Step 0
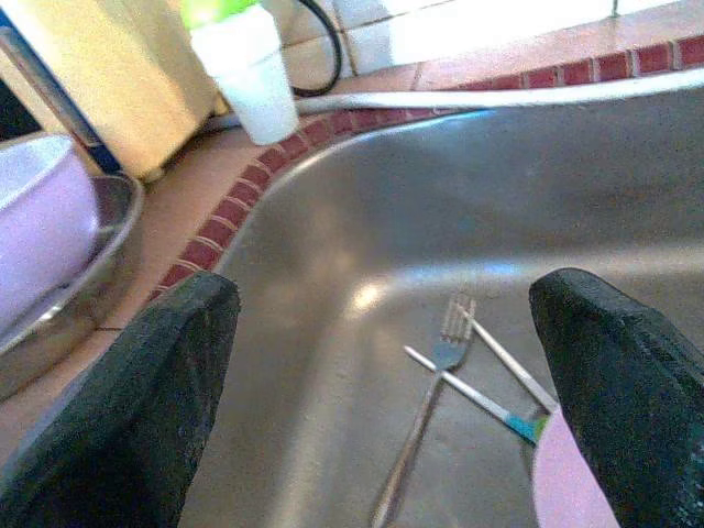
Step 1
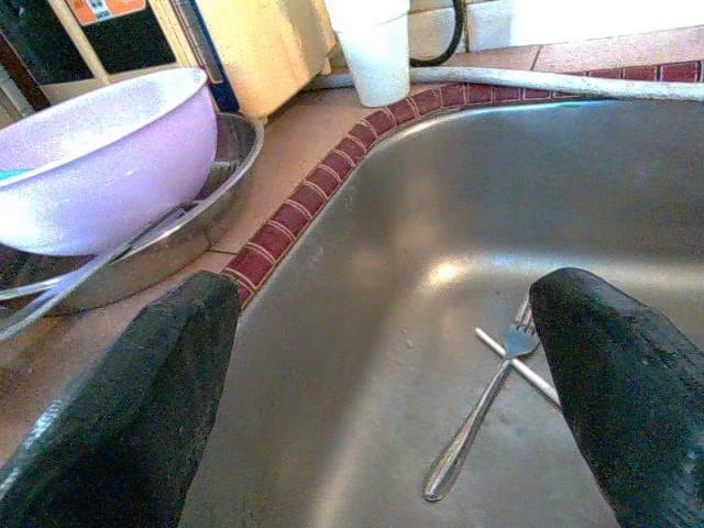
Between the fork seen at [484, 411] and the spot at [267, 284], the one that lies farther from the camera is the fork seen at [484, 411].
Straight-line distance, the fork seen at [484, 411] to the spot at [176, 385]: 25.8 centimetres.
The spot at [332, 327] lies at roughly 26.4 centimetres from the camera.
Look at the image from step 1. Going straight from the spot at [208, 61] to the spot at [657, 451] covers 29.5 centimetres.
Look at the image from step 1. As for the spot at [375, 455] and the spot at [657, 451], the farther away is the spot at [375, 455].
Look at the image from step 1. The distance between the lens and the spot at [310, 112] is 34.4 centimetres.
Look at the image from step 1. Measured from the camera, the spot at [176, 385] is 6.8 centimetres away.
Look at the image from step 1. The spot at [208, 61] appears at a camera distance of 27.8 centimetres.
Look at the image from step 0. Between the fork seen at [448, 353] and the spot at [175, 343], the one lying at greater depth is the fork seen at [448, 353].
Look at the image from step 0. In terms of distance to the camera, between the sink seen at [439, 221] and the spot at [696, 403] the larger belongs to the sink seen at [439, 221].
